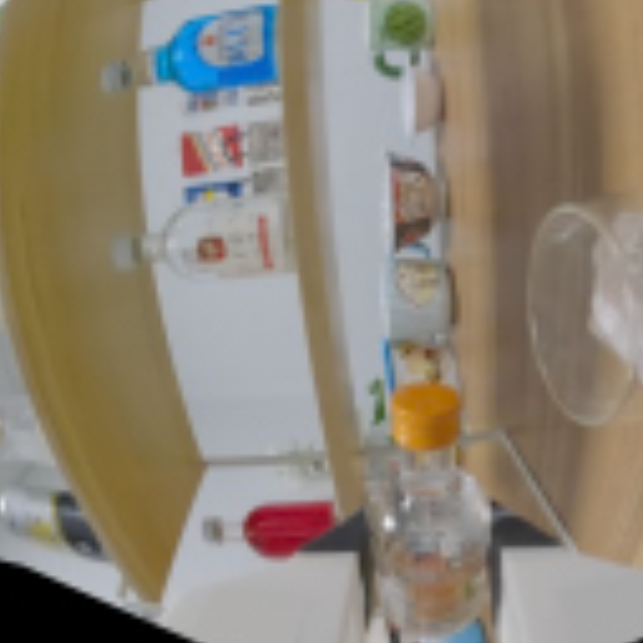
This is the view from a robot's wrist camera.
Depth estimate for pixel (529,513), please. 35.7 cm
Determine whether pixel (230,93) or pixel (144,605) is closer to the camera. pixel (144,605)
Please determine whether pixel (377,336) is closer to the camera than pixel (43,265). no
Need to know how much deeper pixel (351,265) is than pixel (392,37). 153.8 cm
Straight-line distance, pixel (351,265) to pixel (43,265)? 187.2 cm
